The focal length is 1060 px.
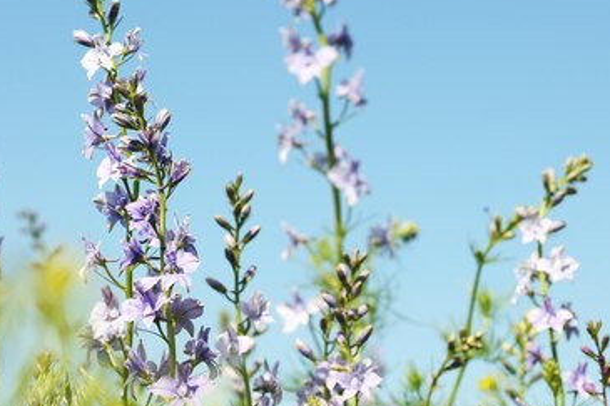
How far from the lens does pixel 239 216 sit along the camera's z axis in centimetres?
346

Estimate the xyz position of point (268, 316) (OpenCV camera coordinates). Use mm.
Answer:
(-116, 360, 3374)

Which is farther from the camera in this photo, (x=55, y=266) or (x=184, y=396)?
(x=184, y=396)

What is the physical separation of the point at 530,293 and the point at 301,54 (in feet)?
5.68

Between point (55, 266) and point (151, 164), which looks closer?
point (55, 266)

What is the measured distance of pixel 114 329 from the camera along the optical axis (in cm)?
340

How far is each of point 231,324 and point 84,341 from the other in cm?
49

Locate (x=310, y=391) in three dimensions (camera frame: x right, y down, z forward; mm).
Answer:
(16, 604, 3398)

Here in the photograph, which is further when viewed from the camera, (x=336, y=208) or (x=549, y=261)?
(x=549, y=261)

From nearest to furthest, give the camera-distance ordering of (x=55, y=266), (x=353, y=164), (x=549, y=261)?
(x=55, y=266), (x=353, y=164), (x=549, y=261)

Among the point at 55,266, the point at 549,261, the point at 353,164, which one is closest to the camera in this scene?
the point at 55,266

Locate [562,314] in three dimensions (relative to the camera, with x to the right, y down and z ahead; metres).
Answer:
(1.04, 0.45, 4.25)

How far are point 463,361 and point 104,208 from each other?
1302 millimetres

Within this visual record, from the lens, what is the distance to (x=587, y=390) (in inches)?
157

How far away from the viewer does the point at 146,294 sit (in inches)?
130

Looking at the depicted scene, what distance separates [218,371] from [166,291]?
1.04ft

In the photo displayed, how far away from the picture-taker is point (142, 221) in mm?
3439

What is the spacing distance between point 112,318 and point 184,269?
28 centimetres

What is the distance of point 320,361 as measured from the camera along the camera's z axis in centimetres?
345

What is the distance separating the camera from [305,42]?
3205 mm

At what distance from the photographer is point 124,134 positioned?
3.65m

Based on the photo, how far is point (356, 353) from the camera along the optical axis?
336 cm

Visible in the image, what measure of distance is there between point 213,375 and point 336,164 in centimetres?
80
